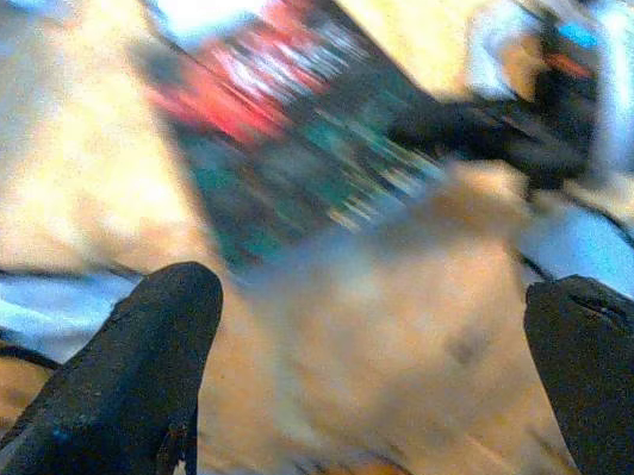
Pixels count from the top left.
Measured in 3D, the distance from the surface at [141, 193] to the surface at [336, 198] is 0.108 m.
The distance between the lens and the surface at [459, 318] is 0.296 m.
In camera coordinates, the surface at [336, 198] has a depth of 0.286 m.
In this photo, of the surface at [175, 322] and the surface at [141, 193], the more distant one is the surface at [141, 193].
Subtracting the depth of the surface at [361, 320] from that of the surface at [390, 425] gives 0.072 m.
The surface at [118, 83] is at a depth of 0.320 m.
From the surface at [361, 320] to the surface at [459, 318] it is 0.061 m.
